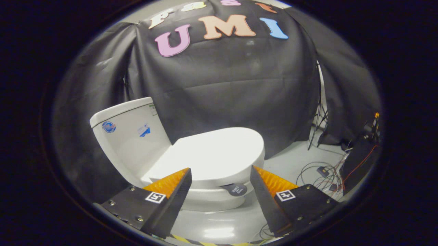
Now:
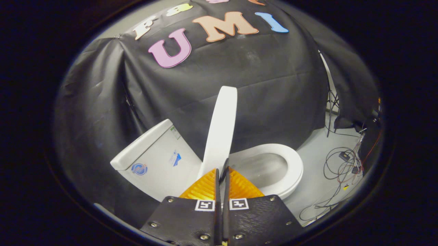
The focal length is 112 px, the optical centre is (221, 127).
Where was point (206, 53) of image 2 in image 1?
[201, 48]
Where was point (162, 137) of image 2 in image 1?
[139, 108]
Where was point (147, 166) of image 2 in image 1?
[116, 127]
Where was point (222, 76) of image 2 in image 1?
[209, 70]
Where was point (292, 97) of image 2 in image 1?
[273, 100]
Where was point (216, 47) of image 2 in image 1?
[211, 44]
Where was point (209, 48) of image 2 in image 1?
[205, 44]
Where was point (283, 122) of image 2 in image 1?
[259, 123]
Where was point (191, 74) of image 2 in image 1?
[183, 65]
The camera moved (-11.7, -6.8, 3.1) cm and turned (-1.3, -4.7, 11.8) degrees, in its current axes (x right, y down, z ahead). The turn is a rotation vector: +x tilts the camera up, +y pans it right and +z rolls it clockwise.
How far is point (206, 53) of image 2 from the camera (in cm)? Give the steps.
Match in image 1: (201, 48)
Lens distortion: too large to triangulate
Depth by eye ≈ 53.8 cm
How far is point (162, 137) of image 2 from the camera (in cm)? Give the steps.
Match in image 1: (139, 108)
Lens distortion: too large to triangulate
Depth by eye ≈ 37.7 cm
